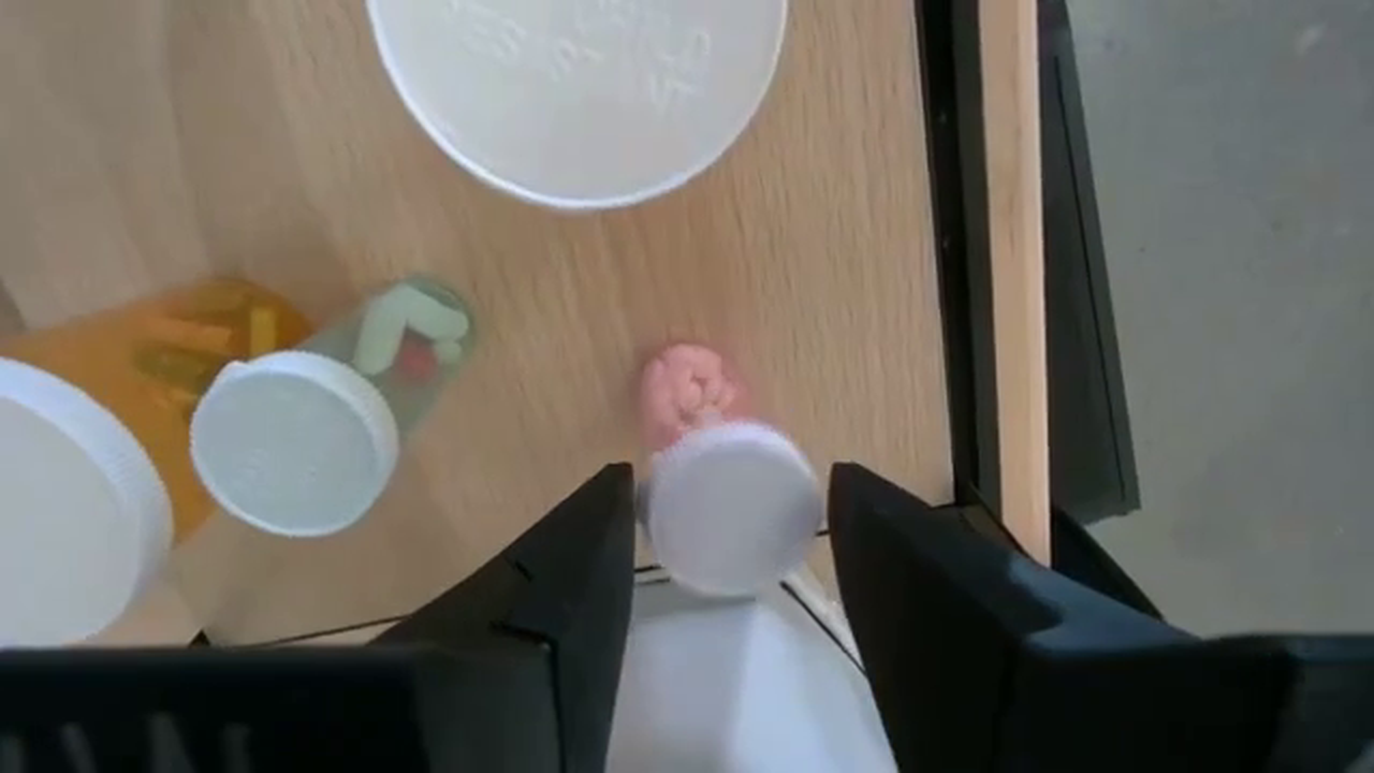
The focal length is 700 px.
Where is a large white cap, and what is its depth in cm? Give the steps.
Pixel: (574, 86)
Edges: (404, 105), (761, 105)
Span in the image = 761 - 404 = 357 px
Physical span ≈ 4.2 cm
Depth = focal length · physical span / span in the image = 700 · 4.2 / 357 = 8.2 cm
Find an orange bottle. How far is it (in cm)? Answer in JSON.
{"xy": [97, 464], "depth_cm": 9.6}
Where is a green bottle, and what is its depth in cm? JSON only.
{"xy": [323, 419], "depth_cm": 10.2}
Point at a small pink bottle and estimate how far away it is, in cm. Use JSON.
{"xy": [720, 484], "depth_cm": 10.2}
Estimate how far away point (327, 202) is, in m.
0.155
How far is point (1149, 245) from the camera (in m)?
0.684
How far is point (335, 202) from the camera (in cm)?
15.5
